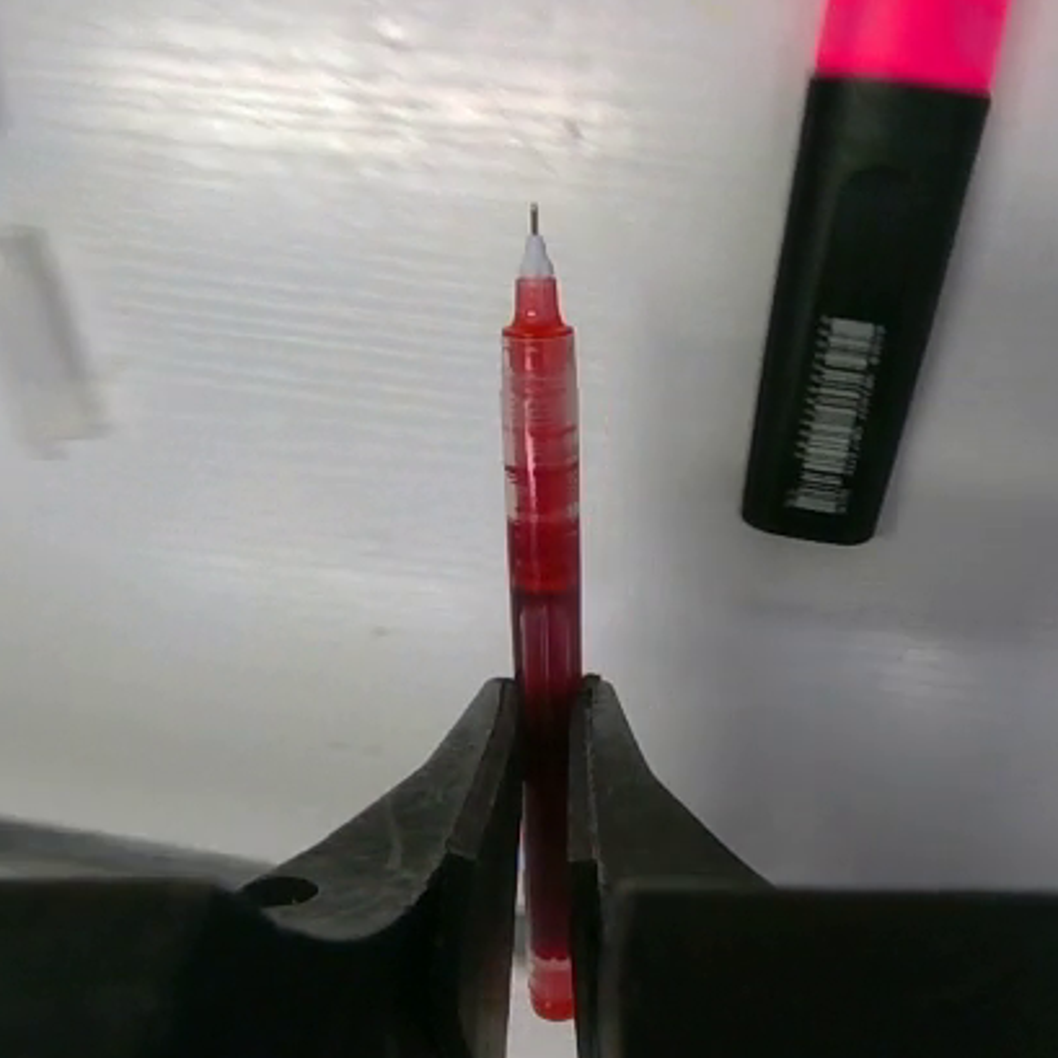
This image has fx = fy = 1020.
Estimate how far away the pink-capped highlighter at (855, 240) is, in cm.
15.7
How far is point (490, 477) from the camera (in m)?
0.191
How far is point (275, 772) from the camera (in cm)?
22.0
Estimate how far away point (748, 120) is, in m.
0.165
